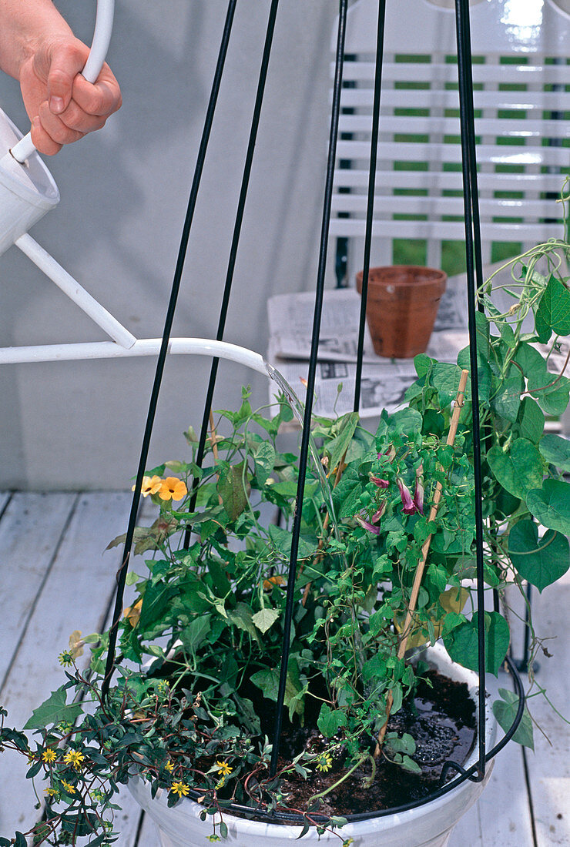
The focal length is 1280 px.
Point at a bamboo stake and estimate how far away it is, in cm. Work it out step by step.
Position in the image: (425, 557)
Endpoints: (374, 756), (466, 370)
Apparent size = √((466 − 374)² + (756 − 370)²) = 397 px
Actual size ≈ 33.1 cm
Distance from the camera = focal length × actual size ÷ apparent size = 1280 × 33.1 ÷ 397 = 106.7 cm
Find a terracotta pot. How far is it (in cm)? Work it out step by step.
Position in the image: (402, 307)
Endpoints: (393, 356), (410, 265)
Apparent size = √((410 − 393)² + (356 − 265)²) = 93 px
Actual size ≈ 12.9 cm
Distance from the camera = focal length × actual size ÷ apparent size = 1280 × 12.9 ÷ 93 = 177.5 cm
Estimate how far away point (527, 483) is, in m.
1.03
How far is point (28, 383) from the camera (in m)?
2.24
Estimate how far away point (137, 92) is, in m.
2.01
